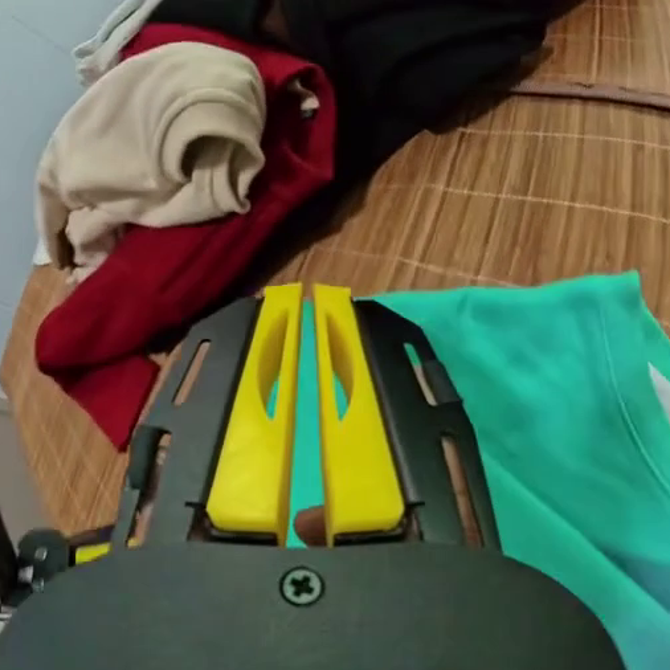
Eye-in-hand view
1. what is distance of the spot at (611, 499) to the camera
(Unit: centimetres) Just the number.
17.1
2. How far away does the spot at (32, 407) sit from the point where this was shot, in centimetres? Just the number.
60.4
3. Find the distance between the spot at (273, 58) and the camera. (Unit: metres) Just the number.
0.257
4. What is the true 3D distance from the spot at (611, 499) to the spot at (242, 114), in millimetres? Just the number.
351
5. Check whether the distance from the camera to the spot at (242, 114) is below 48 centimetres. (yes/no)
yes
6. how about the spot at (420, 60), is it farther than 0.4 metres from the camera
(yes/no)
no
